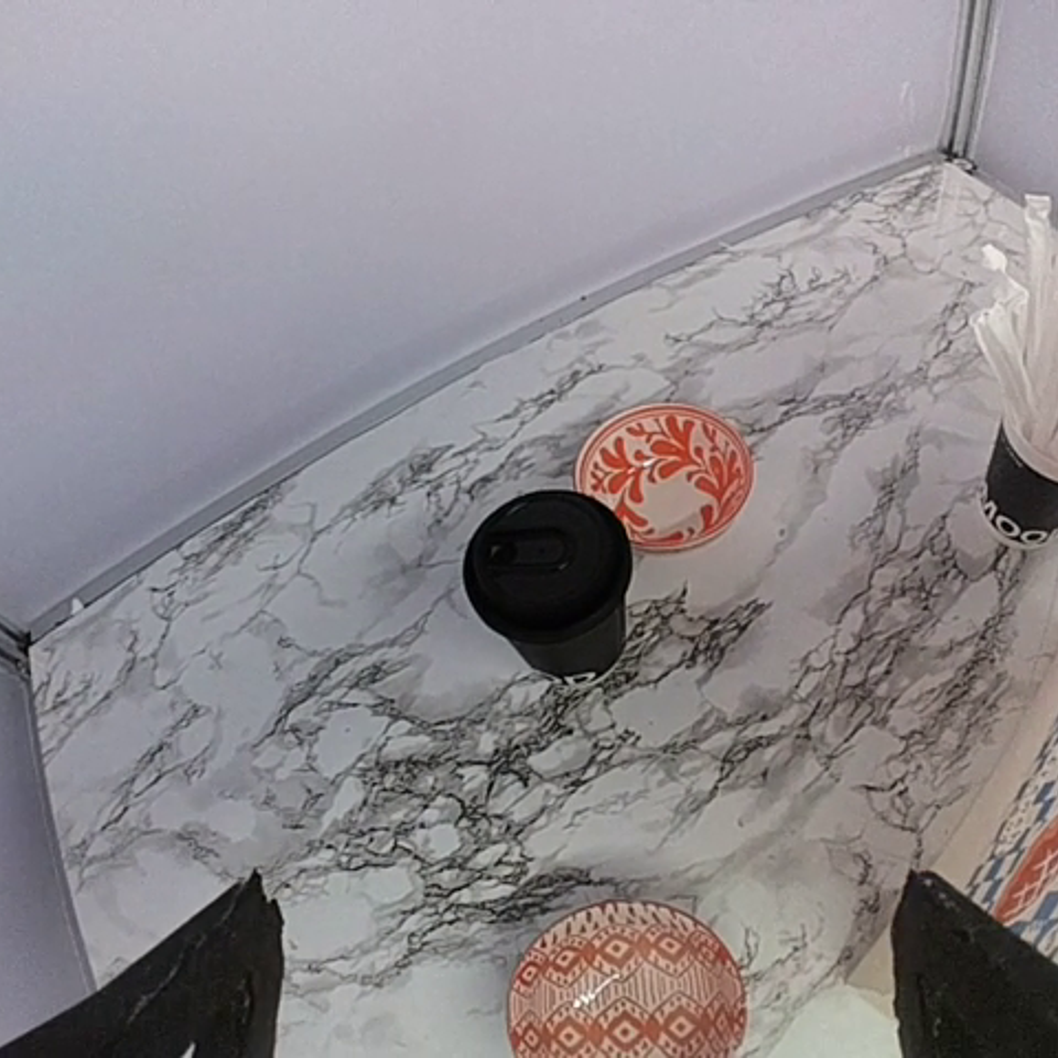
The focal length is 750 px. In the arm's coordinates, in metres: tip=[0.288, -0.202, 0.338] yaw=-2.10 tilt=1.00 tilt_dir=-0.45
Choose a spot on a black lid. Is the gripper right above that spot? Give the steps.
Black lid: at (547, 563)
Going straight down, the gripper lands at: (662, 956)
Offset right in the picture ≈ -0.045 m
Offset up in the picture ≈ 0.189 m
Picture right, in the arm's axes = (cos(yaw), sin(yaw)) = (cos(-2.10), sin(-2.10)) = (-0.505, -0.863)
Picture up, in the arm's axes = (-sin(yaw), cos(yaw)) = (0.863, -0.505)
Move = offset right × picture right + offset up × picture up = -0.045 × (-0.505, -0.863) + 0.189 × (0.863, -0.505) = (0.186, -0.057) m
Target = tip + move = (0.288, -0.202) + (0.186, -0.057) = (0.474, -0.259) m
Distance to move = √(0.186² + (-0.057)²) = 0.195 m
Lined up (within 0.02 m)? 0.195 ≥ 0.02, so no
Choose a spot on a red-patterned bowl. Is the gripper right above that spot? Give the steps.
Red-patterned bowl: at (624, 979)
Going straight down, the gripper lands at: (662, 956)
Offset right in the picture ≈ -0.020 m
Offset up in the picture ≈ -0.013 m
Picture right, in the arm's axes = (cos(yaw), sin(yaw)) = (cos(-2.10), sin(-2.10)) = (-0.505, -0.863)
Picture up, in the arm's axes = (-sin(yaw), cos(yaw)) = (0.863, -0.505)
Move = offset right × picture right + offset up × picture up = -0.020 × (-0.505, -0.863) + (-0.013) × (0.863, -0.505) = (-0.001, 0.024) m
Target = tip + move = (0.288, -0.202) + (-0.001, 0.024) = (0.287, -0.178) m
Distance to move = √((-0.001)² + 0.024²) = 0.024 m
Lined up (within 0.02 m)? 0.024 ≥ 0.02, so no
